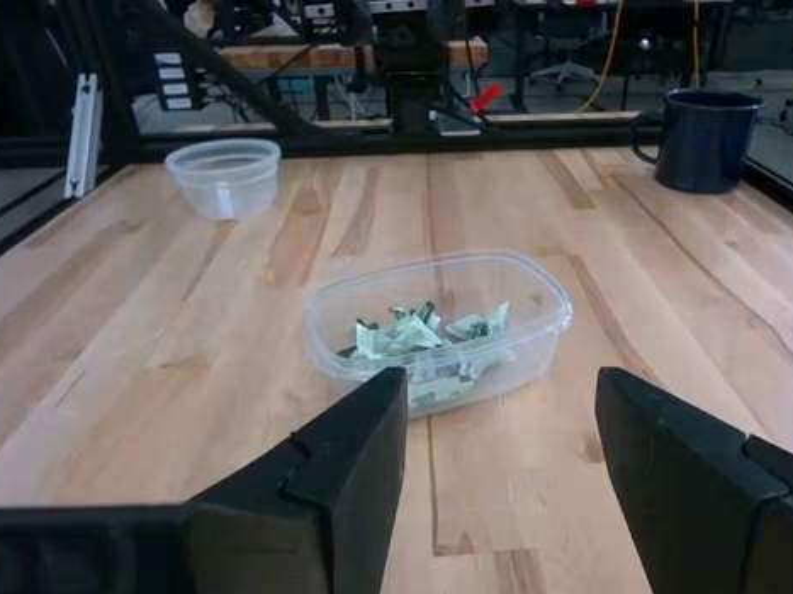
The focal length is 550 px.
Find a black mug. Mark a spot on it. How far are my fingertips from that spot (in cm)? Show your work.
Where the fingertips would meet: pixel (517, 396), depth ≈ 10.9 cm
Black mug: pixel (708, 119), depth ≈ 54.4 cm
Ahead = object depth - fingertip depth = 54.4 - 10.9 = 43.5 cm
Right of the fingertips ≈ 23.3 cm
Down from the fingertips ≈ -20.0 cm
Straight-line distance = √(ahead² + right² + down²) = √(43.5² + 23.3² + (-20.0)²) = 53.2 cm
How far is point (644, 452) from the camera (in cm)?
8.6
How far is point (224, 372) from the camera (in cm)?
33.5
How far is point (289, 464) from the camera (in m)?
0.066
